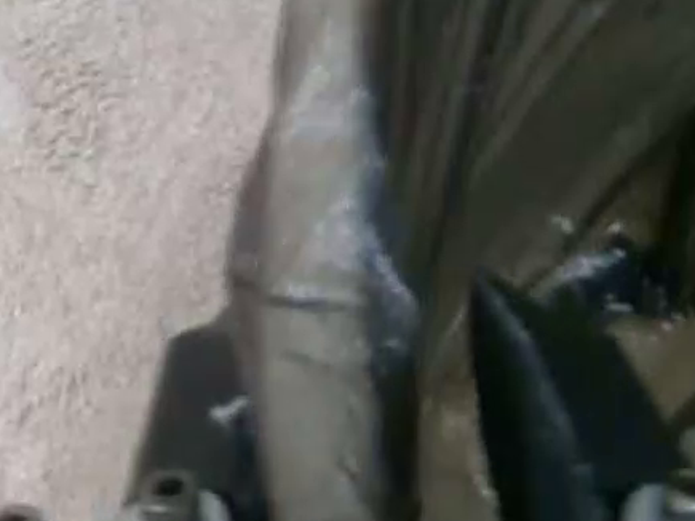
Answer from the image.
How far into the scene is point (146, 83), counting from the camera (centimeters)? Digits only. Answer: 37.2
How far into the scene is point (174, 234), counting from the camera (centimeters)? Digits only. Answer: 34.7
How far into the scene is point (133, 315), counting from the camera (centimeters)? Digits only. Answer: 32.9
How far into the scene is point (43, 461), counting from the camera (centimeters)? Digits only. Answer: 29.8
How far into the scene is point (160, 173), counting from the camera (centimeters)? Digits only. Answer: 35.6
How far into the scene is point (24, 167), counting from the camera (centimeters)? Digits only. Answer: 34.5
